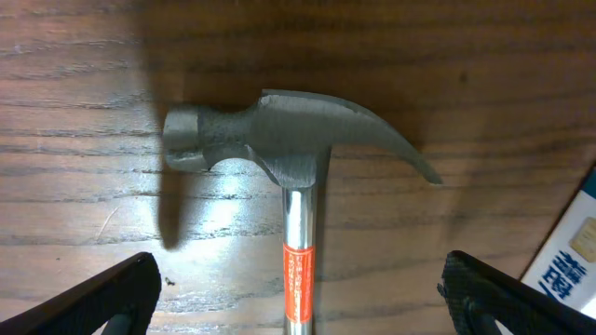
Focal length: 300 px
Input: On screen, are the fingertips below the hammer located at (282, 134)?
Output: yes
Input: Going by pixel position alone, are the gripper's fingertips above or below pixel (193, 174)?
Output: below
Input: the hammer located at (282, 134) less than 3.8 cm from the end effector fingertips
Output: no
